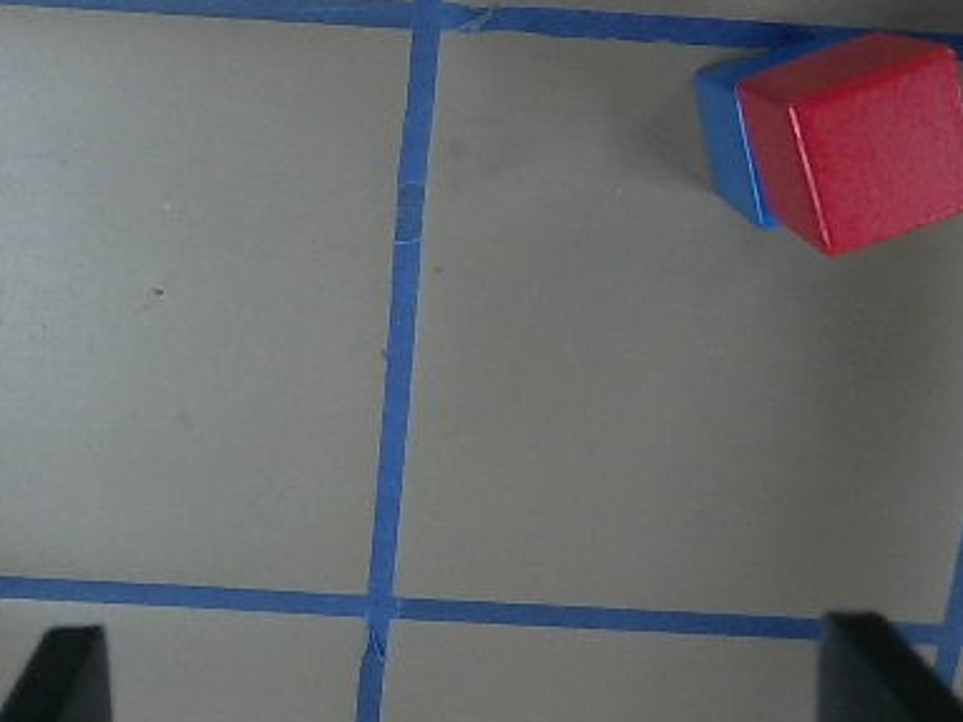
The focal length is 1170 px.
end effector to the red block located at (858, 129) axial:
18 centimeters
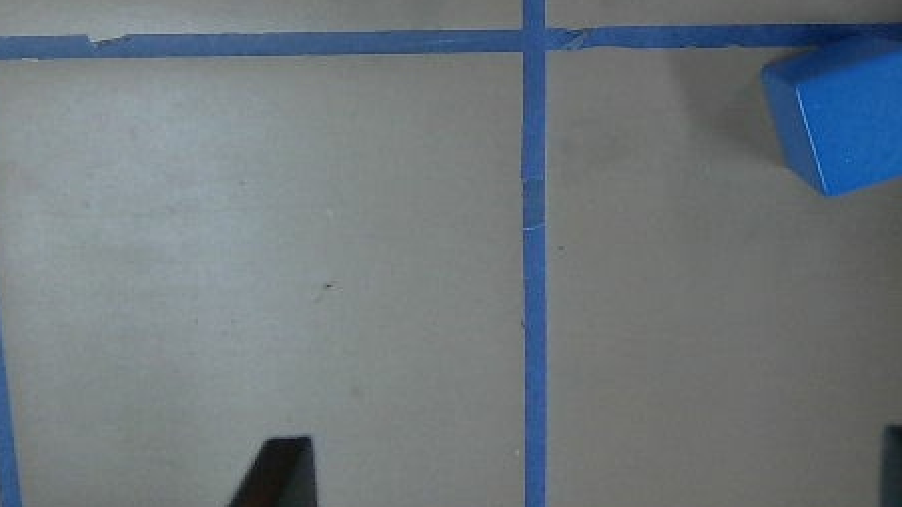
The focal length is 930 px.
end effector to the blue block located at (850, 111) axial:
20 centimeters
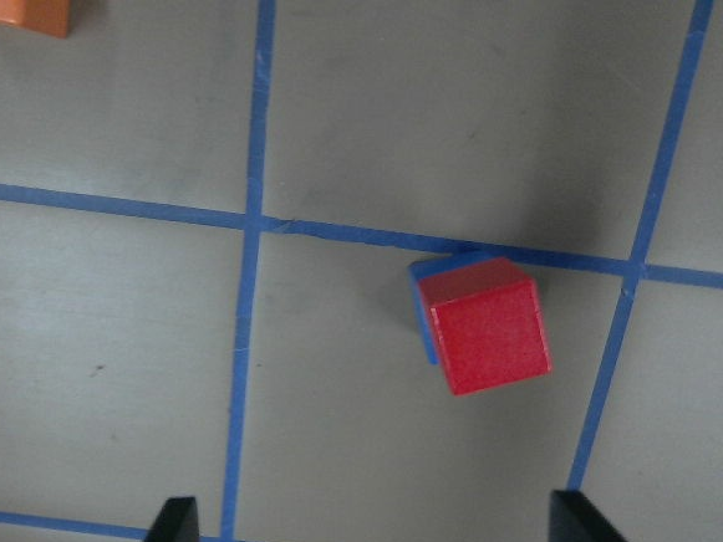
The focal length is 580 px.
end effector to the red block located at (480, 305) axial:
11 centimeters
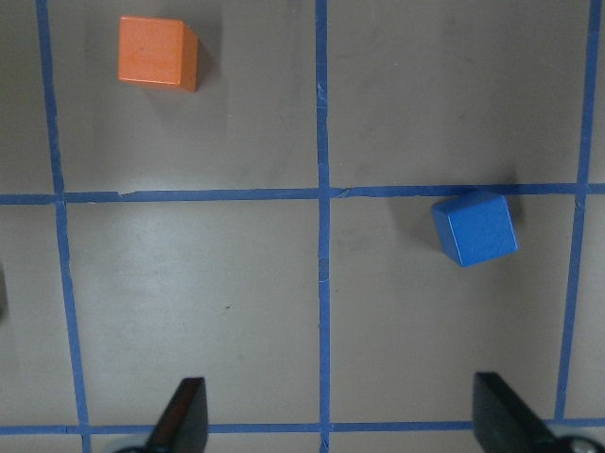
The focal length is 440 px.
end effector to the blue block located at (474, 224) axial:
20 centimeters
